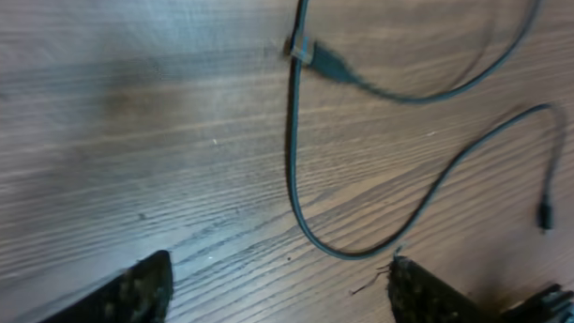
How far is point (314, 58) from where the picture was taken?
163 mm
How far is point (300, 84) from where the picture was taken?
174 mm
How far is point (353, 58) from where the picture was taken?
184 mm
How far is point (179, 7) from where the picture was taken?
141 mm
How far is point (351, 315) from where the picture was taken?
238 mm
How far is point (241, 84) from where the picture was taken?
161 mm
